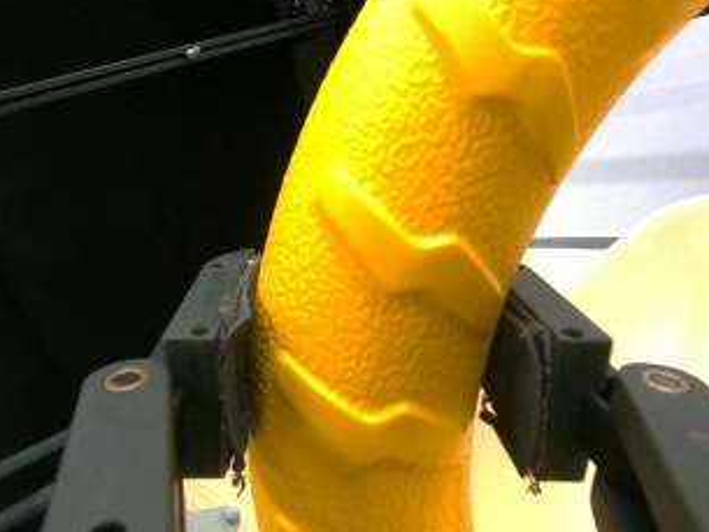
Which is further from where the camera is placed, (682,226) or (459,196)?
(682,226)

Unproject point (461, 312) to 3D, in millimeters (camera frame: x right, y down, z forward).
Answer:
(14, 6, 70)

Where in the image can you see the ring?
(407, 252)

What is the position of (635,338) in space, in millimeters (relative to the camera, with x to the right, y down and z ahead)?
(122, 31, 229)

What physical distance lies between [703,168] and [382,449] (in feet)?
5.752

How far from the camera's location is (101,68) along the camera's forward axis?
95.3cm

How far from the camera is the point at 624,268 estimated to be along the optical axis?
0.221 metres

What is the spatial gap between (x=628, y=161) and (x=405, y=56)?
5.850ft

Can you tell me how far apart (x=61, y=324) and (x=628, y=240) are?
3.676ft

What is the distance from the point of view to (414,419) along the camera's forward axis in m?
0.072

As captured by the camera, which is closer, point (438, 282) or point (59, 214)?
point (438, 282)

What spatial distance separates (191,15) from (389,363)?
4.359ft

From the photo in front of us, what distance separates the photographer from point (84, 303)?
107.6cm

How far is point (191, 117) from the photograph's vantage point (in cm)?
119.9

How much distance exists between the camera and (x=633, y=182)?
1.625m

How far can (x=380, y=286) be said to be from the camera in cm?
6.6

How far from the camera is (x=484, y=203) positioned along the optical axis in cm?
6.4

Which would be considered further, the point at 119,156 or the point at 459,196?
the point at 119,156
